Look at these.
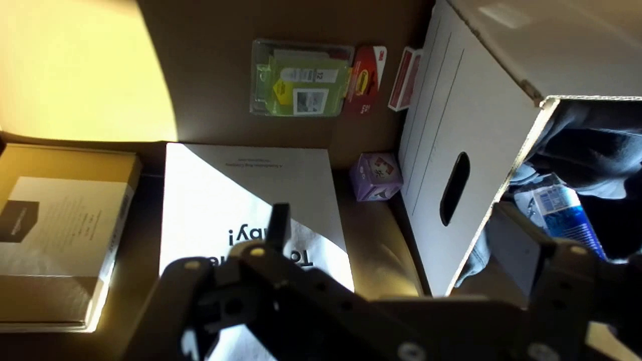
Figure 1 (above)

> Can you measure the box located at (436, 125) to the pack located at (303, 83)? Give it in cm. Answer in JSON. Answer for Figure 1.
{"answer_cm": 16.9}
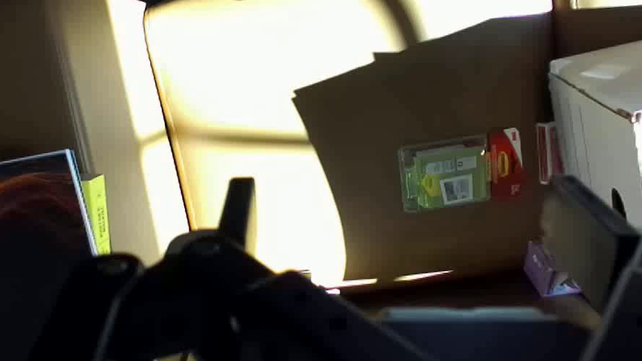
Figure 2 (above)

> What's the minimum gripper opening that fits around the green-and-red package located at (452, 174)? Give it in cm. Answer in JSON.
{"answer_cm": 9.4}
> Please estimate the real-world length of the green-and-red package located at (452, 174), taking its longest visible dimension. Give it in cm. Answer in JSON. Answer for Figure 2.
{"answer_cm": 17.2}
